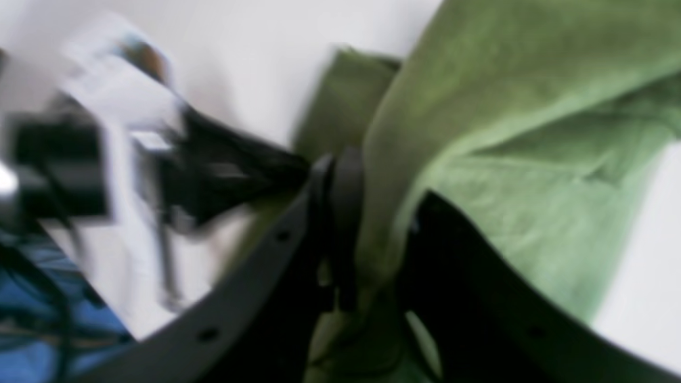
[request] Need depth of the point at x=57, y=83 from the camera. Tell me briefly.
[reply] The point at x=57, y=83 sits 61 centimetres from the camera.
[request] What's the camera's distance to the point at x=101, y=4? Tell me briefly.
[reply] In camera coordinates, the point at x=101, y=4 has a depth of 62 centimetres.
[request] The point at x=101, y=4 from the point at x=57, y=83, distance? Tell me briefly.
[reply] Straight-line distance, the point at x=101, y=4 to the point at x=57, y=83: 14 centimetres.
